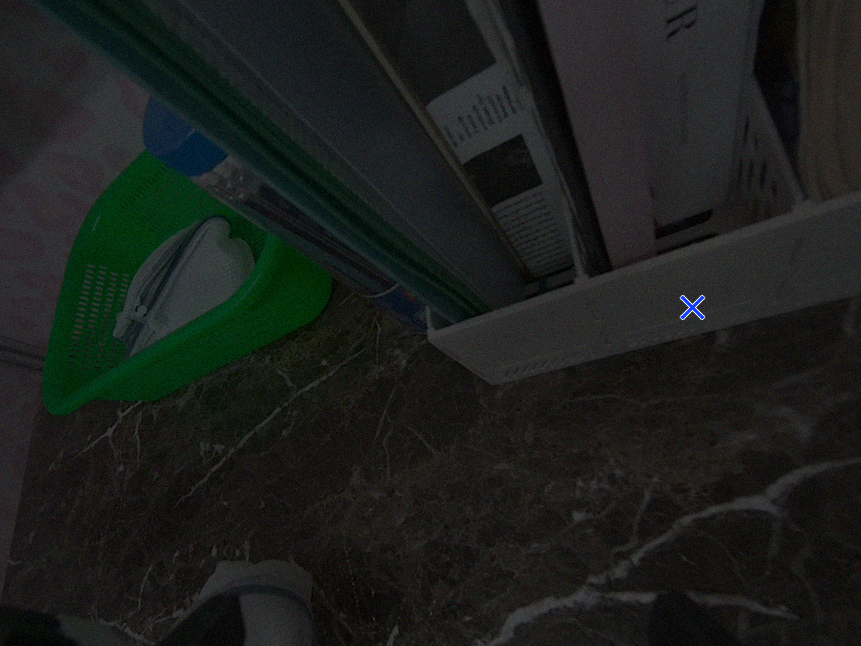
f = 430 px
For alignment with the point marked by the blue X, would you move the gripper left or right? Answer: right
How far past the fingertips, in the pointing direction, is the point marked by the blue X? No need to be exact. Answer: ~0.15m
